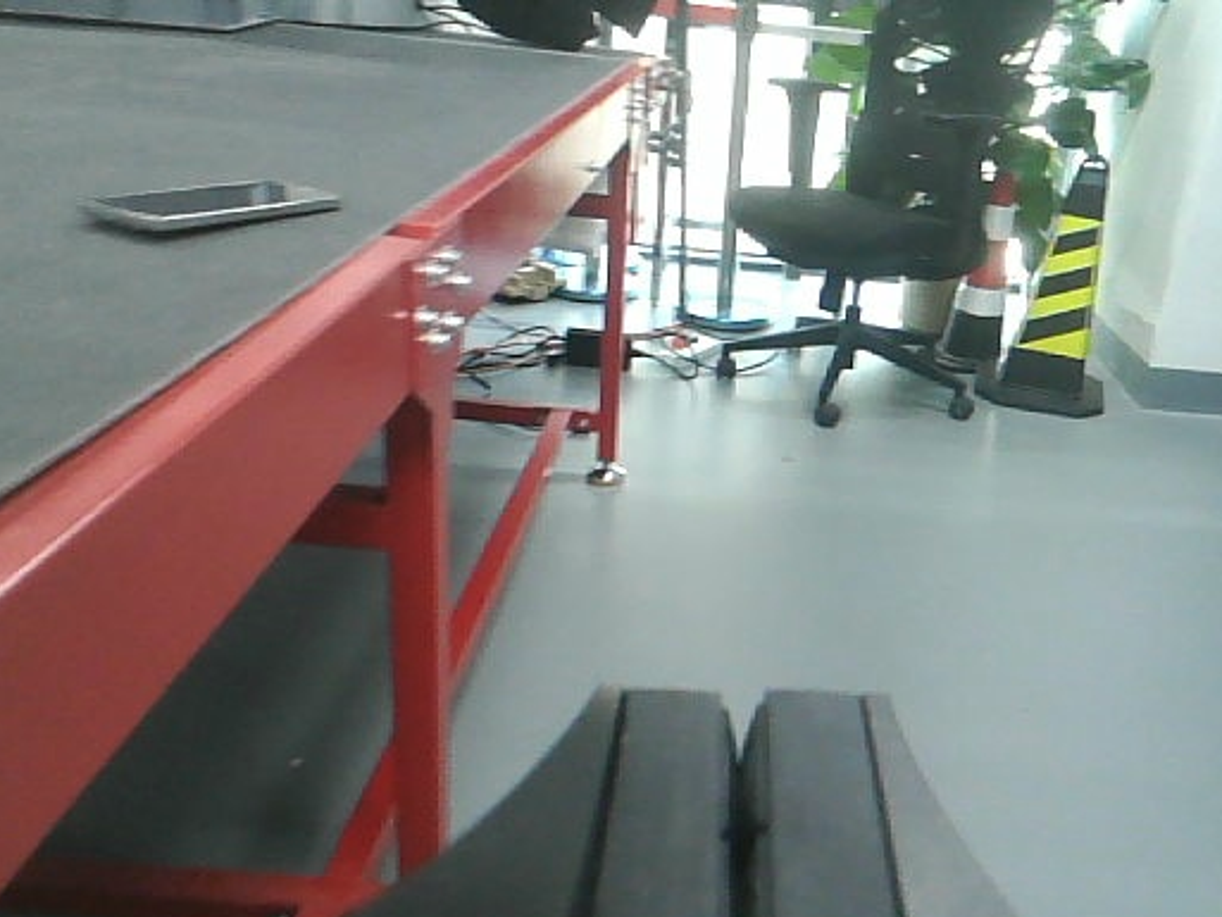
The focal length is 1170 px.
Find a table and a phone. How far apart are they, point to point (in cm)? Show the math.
Table: pixel (127, 546), depth ≈ 42.2 cm
Phone: pixel (210, 210), depth ≈ 72.2 cm
Offset across the image ≈ 22.1 cm
Depth offset = 72.2 − 42.2 = 30.0 cm
Straight-line distance = √(offset across the image² + depth offset²) = √(22.1² + 30.0²) = 37.3 cm
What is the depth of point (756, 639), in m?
1.869
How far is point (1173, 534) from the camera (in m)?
2.348
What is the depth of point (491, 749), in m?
1.569
